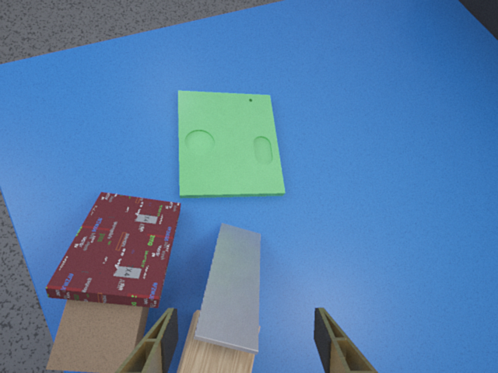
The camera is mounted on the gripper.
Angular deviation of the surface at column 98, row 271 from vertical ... 61 degrees
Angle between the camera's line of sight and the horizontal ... 64 degrees
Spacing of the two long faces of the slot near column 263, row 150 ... 3.1 centimetres
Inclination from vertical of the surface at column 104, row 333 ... 90 degrees
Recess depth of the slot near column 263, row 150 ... 0.5 centimetres
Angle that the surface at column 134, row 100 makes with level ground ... 0 degrees
